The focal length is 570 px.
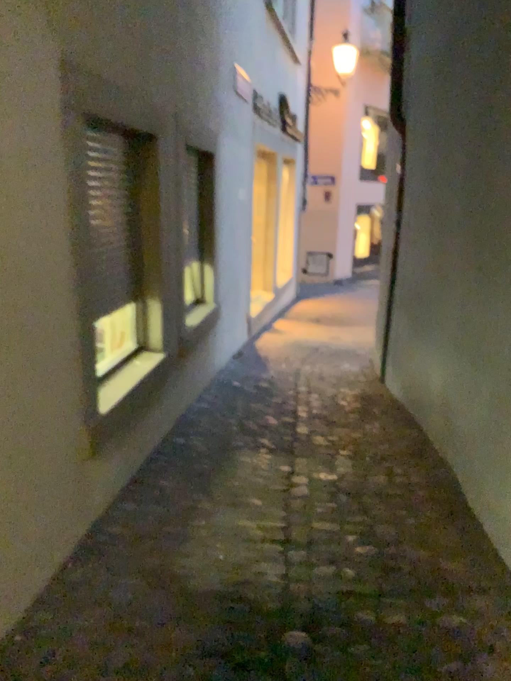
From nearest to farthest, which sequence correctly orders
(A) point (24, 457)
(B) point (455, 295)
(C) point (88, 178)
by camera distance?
(A) point (24, 457) → (C) point (88, 178) → (B) point (455, 295)

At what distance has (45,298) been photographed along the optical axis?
73.0 inches

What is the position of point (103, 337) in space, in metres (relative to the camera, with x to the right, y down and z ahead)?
(-0.80, 0.03, 3.03)

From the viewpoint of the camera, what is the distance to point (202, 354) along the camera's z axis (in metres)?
4.40

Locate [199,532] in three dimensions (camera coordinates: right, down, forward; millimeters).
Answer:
(-229, 831, 2389)

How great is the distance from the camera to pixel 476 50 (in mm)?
2768

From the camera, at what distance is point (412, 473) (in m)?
3.02

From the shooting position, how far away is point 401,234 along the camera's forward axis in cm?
440

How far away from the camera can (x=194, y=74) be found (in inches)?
144

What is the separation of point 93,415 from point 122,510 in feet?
1.61

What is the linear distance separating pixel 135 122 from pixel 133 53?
287 mm

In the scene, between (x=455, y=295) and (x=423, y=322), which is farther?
(x=423, y=322)

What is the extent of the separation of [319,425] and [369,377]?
1.32m

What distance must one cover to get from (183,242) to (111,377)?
1.39m

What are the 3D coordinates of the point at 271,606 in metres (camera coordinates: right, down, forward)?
(0.06, 0.94, 1.96)

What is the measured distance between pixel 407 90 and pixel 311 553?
3.31 metres

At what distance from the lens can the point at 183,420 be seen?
3.69 meters

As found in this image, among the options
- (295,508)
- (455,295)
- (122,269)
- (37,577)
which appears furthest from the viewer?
(455,295)

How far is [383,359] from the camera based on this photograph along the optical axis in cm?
485

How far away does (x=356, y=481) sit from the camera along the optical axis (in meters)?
2.93

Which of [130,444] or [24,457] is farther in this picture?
[130,444]

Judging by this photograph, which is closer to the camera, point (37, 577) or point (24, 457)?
point (24, 457)

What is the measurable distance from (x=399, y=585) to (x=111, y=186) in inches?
81.2
